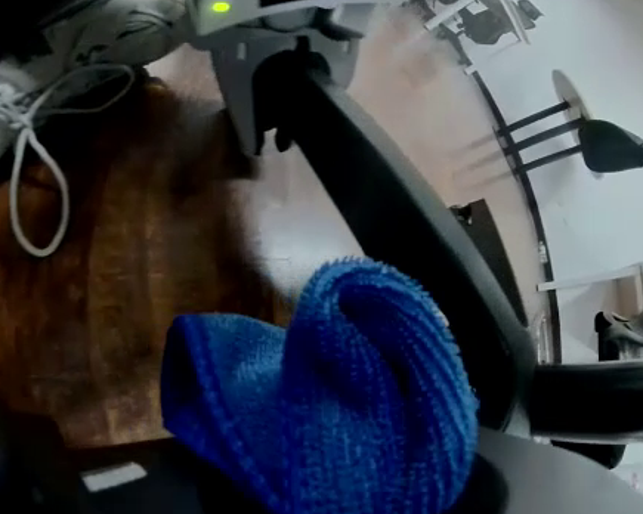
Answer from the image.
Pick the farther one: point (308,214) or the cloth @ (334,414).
Point (308,214) is the farther one.
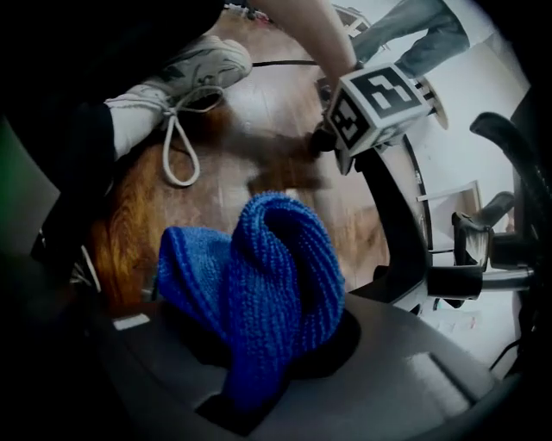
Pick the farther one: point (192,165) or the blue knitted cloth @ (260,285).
Point (192,165) is the farther one.
